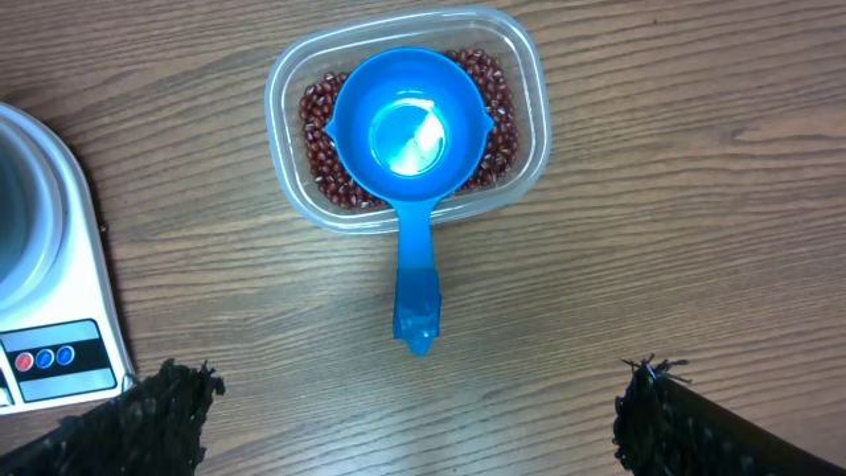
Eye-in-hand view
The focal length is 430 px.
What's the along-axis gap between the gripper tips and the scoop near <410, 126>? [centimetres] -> 20.8 centimetres
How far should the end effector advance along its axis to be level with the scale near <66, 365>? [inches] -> 6.4 inches
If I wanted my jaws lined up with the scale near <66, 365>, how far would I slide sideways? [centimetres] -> left: 25.1 centimetres
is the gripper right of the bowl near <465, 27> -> no
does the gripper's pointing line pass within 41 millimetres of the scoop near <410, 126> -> yes
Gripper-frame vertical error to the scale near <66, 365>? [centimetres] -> down: 13.7 centimetres
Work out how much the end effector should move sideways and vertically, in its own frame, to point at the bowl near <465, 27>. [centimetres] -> right: 2.5 centimetres, up: 7.8 centimetres
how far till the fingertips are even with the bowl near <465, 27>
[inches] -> 7.8 inches
